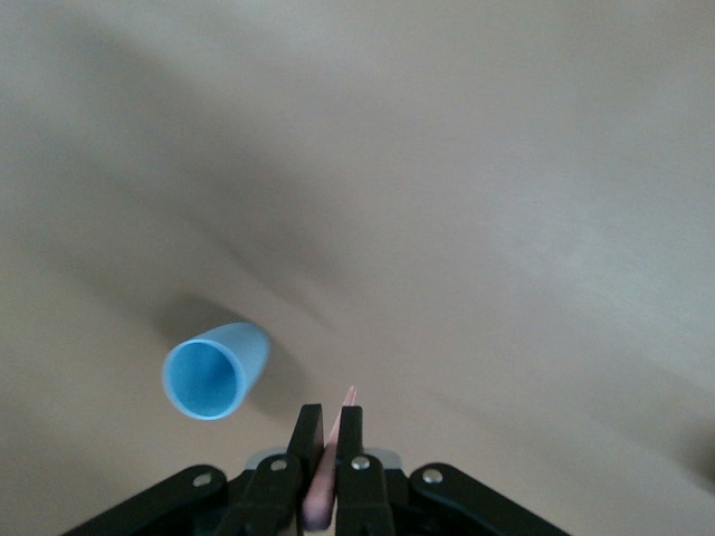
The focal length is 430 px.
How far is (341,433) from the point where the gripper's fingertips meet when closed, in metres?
0.03

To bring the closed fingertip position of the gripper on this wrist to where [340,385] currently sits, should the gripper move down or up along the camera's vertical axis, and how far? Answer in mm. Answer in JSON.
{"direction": "down", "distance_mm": 74}

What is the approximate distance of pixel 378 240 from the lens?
1.520 feet

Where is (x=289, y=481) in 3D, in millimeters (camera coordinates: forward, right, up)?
(109, -18, -54)

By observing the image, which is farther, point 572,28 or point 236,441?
point 236,441

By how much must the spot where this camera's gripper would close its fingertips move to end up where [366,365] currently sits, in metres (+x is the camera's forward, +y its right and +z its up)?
(0.324, 0.018, -0.049)

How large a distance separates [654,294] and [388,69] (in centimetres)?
35.1

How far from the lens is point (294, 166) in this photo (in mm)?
453

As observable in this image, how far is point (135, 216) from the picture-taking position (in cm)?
48.3

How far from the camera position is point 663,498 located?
46.6cm

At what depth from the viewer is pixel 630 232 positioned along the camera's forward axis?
1.402ft

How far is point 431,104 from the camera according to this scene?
43.1 cm

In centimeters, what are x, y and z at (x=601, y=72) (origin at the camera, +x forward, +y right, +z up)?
(40.7, 22.9, 18.8)

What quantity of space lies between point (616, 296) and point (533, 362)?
0.11m

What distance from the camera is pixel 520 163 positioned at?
1.413ft

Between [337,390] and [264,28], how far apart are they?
15.55 inches

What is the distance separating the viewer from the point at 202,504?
10.3 cm

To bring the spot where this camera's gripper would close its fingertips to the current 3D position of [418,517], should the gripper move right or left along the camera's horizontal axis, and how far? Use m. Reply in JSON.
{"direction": "right", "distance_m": 0.025}

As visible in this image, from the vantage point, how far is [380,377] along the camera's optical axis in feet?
1.60

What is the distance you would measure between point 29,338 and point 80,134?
26.1 centimetres

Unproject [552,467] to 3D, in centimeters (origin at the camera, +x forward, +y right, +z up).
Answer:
(47.7, 21.4, -22.0)

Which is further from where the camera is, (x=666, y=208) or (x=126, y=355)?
(x=126, y=355)

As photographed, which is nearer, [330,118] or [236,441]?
[330,118]

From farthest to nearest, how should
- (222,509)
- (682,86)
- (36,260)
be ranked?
(36,260) > (682,86) > (222,509)

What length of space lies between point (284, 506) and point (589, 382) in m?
0.45

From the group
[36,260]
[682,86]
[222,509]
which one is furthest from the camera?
[36,260]

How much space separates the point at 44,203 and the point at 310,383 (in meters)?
0.37
